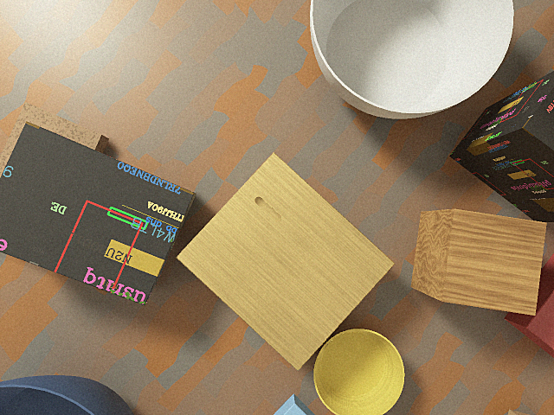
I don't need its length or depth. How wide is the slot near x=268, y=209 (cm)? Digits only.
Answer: 0.5
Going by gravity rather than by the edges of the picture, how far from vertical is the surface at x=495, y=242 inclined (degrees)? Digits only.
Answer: 90
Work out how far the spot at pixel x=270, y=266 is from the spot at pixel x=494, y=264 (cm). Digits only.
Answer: 13.0
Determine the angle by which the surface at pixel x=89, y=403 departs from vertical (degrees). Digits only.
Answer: 8
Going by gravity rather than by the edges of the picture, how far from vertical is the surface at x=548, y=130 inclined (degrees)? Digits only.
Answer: 90
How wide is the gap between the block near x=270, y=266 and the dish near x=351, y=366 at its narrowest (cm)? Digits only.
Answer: 0.5
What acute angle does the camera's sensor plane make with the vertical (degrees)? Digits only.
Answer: 88
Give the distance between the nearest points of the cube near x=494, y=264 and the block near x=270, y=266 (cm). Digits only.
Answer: 2.5
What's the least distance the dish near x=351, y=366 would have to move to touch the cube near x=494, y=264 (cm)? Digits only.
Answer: 3.8
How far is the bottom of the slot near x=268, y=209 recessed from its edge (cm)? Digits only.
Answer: 0.3
